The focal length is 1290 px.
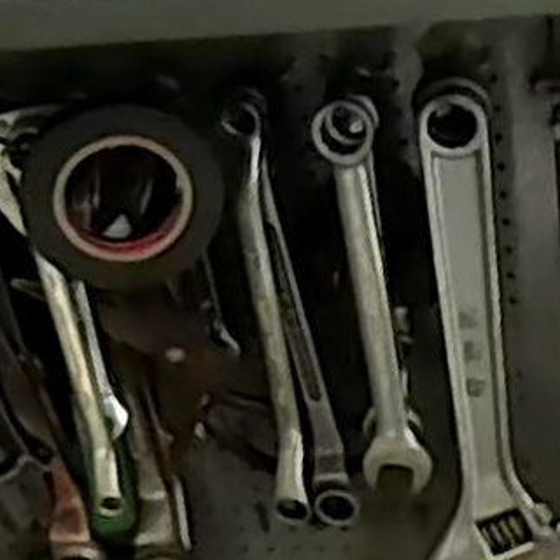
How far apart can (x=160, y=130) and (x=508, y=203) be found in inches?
6.79

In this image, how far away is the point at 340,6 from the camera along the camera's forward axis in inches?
14.70

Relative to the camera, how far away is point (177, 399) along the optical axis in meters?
0.638

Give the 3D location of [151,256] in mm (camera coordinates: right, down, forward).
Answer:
(-52, -10, 541)

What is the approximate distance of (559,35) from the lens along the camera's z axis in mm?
550

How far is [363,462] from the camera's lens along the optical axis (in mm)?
627

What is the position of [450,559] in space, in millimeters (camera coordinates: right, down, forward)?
(84, 137, 639)

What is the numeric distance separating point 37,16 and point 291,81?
20.6 centimetres

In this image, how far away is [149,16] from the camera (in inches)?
15.30

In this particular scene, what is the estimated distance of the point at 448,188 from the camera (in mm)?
541

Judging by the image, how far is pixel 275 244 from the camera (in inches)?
23.08

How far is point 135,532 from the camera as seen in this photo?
0.695 meters

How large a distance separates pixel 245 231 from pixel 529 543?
8.29 inches

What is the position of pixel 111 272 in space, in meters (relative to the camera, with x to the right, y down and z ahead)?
(-0.069, -0.004, 0.547)

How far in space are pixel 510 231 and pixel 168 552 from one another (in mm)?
256

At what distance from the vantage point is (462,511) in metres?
0.630

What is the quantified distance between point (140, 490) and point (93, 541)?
1.35 inches
